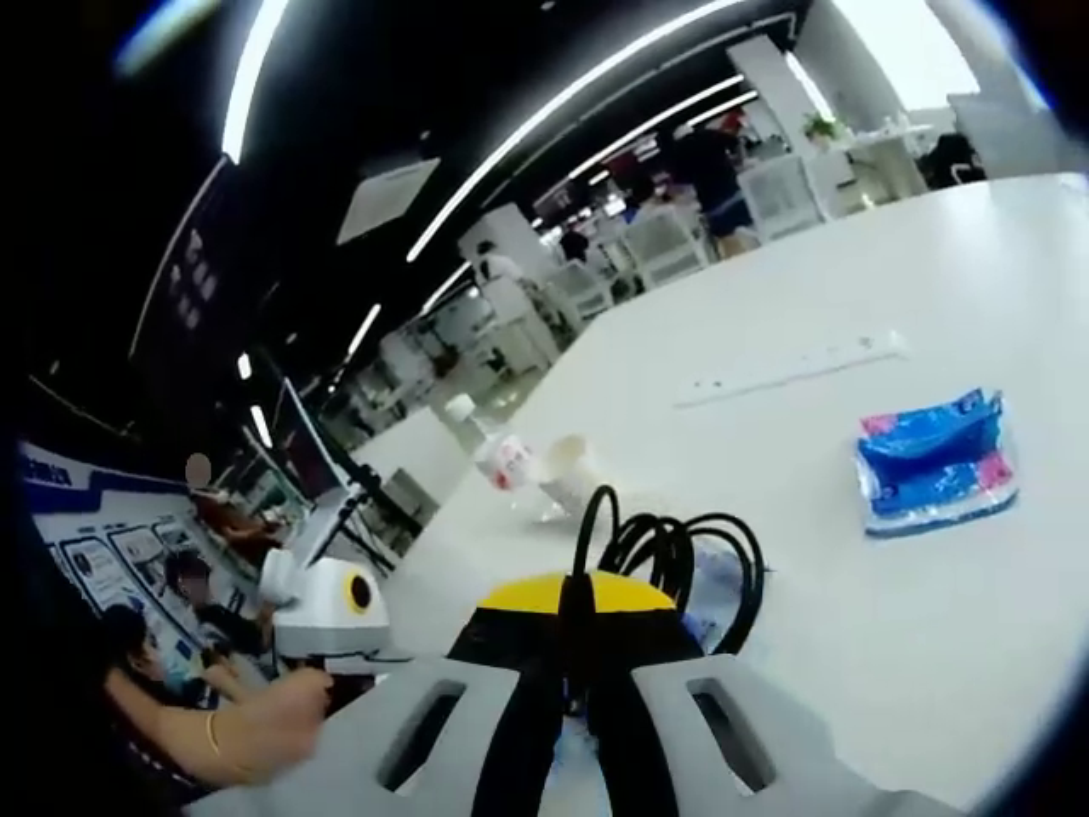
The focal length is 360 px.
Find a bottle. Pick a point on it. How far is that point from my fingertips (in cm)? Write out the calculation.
Where the fingertips would meet: pixel (598, 559), depth ≈ 12.8 cm
Bottle: pixel (489, 441), depth ≈ 38.1 cm
Ahead = object depth - fingertip depth = 38.1 - 12.8 = 25.3 cm
Right of the fingertips ≈ -9.7 cm
Down from the fingertips ≈ -2.4 cm
Straight-line distance = √(ahead² + right² + down²) = √(25.3² + (-9.7)² + (-2.4)²) = 27.2 cm
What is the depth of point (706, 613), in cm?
20.0
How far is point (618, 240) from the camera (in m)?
2.365
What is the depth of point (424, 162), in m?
2.400
